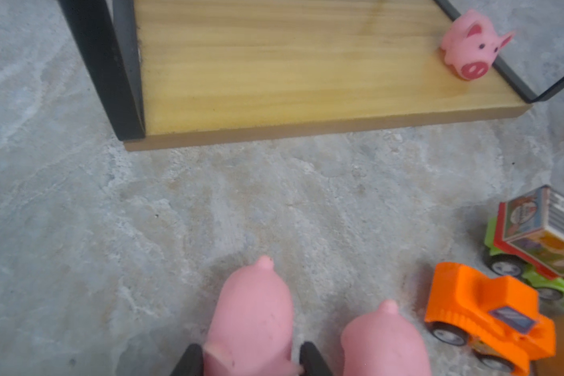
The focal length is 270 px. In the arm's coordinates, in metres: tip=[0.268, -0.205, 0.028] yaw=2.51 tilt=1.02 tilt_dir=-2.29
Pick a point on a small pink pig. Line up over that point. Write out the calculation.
Small pink pig: at (250, 367)
Spot straight below the gripper: (249, 357)
Error right in the image ≈ -0.001 m
Error up in the image ≈ -0.003 m
Image right, in the arm's axes = (cos(yaw), sin(yaw)) = (cos(2.51), sin(2.51)) = (-0.807, 0.590)
Image up, in the arm's axes = (-sin(yaw), cos(yaw)) = (-0.590, -0.807)
Move = error right × image right + error up × image up = -0.001 × (-0.807, 0.590) + (-0.003) × (-0.590, -0.807) = (0.003, 0.002) m
Goal = tip + move = (0.268, -0.205) + (0.003, 0.002) = (0.271, -0.203) m
Distance to move = √(0.003² + 0.002²) = 0.004 m
Lined up before the move (within 0.02 m)? 0.004 < 0.02, so yes
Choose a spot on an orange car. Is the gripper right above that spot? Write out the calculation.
Orange car: at (482, 310)
Spot straight below the gripper: (249, 357)
Error right in the image ≈ 0.095 m
Error up in the image ≈ 0.015 m
Image right, in the arm's axes = (cos(yaw), sin(yaw)) = (cos(2.51), sin(2.51)) = (-0.807, 0.590)
Image up, in the arm's axes = (-sin(yaw), cos(yaw)) = (-0.590, -0.807)
Move = error right × image right + error up × image up = 0.095 × (-0.807, 0.590) + 0.015 × (-0.590, -0.807) = (-0.086, 0.044) m
Goal = tip + move = (0.268, -0.205) + (-0.086, 0.044) = (0.182, -0.161) m
Distance to move = √((-0.086)² + 0.044²) = 0.097 m
Lined up (within 0.02 m)? 0.097 ≥ 0.02, so no
